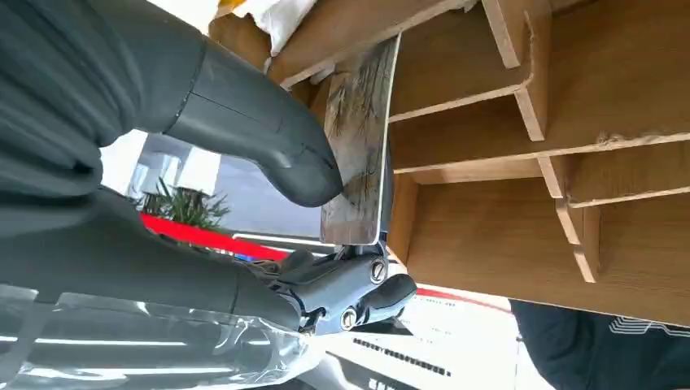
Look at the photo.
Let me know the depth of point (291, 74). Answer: 13.5 cm
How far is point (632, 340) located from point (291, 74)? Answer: 82.9 cm
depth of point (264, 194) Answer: 364.4 cm
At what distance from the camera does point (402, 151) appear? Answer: 14.7 cm
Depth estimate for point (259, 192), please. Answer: 363.0 cm
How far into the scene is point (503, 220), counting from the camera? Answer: 18.3 cm
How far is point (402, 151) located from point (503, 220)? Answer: 7.5 cm
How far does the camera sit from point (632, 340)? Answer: 65.6 cm
